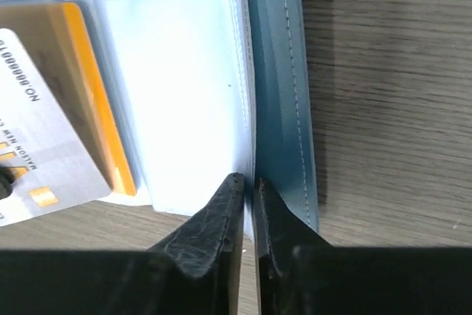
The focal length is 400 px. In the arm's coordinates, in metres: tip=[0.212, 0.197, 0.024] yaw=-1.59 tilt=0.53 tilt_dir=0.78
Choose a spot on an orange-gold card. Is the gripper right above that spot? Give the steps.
Orange-gold card: pixel (47, 23)
Going straight down, the gripper lands at: (262, 167)
Gap right in the picture ~ -0.081 m
Gap up in the picture ~ 0.053 m
Picture right, in the arm's axes = (cos(yaw), sin(yaw)) = (cos(-1.59), sin(-1.59)) = (-0.019, -1.000)
Picture up, in the arm's axes = (-sin(yaw), cos(yaw)) = (1.000, -0.019)
Move = gap right * picture right + gap up * picture up = -0.081 * (-0.019, -1.000) + 0.053 * (1.000, -0.019) = (0.055, 0.080) m
Goal = tip + move = (0.212, 0.197) + (0.055, 0.080) = (0.267, 0.277) m
Length of the move = sqrt(0.055**2 + 0.080**2) = 0.097 m
Lined up (within 0.02 m)? 0.097 >= 0.02, so no
